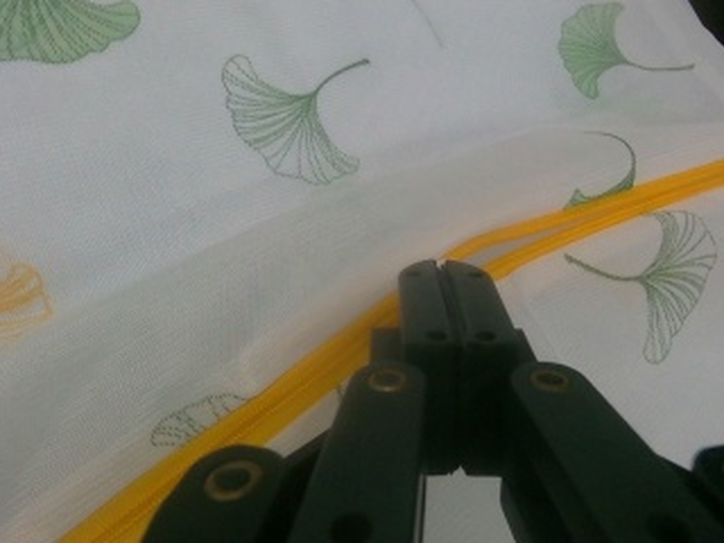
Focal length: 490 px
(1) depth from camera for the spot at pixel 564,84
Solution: About 21.6 centimeters.
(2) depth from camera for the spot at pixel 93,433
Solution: About 9.9 centimeters.
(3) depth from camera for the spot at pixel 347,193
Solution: About 16.9 centimeters.
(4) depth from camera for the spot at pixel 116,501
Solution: About 9.6 centimeters.
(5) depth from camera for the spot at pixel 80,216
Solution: About 14.3 centimeters.
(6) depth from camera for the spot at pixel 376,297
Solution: About 13.0 centimeters.
